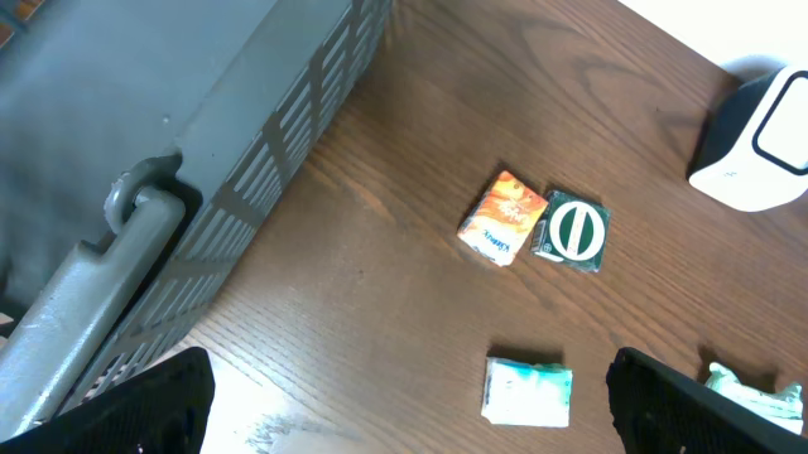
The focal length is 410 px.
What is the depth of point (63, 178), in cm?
34.1
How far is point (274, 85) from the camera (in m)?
0.179
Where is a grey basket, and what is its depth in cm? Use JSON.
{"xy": [301, 54], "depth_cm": 18.3}
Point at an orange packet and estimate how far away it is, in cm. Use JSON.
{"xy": [498, 226], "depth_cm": 36.9}
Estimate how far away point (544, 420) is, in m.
0.355
